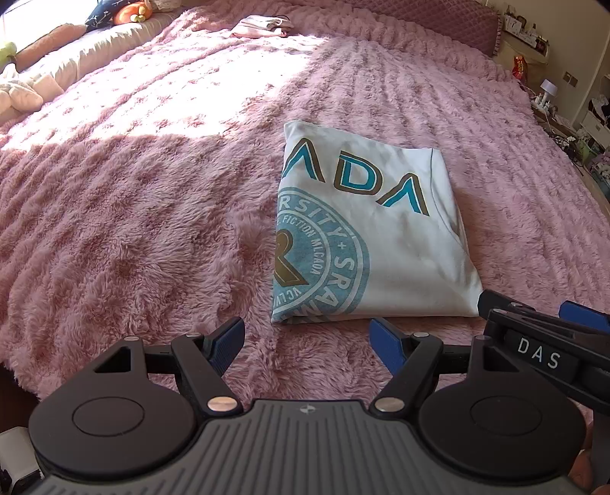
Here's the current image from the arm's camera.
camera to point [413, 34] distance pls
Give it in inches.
48.7
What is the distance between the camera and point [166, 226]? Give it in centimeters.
32.0
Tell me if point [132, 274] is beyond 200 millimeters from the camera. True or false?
True.
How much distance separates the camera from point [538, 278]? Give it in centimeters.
33.6
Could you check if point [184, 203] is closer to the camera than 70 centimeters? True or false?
True.
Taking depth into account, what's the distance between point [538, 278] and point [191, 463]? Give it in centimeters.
48.8
